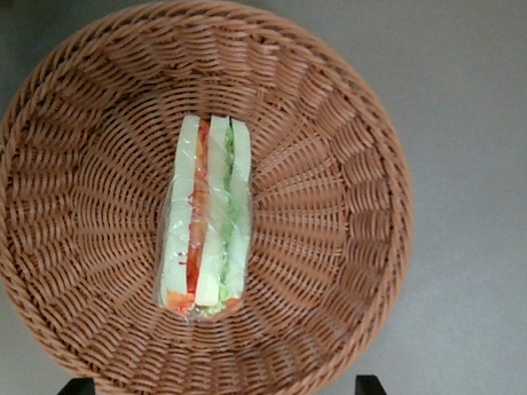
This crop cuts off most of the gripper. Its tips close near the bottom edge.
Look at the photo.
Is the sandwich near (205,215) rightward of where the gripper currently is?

Nope.

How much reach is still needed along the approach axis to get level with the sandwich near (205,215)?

106 mm.

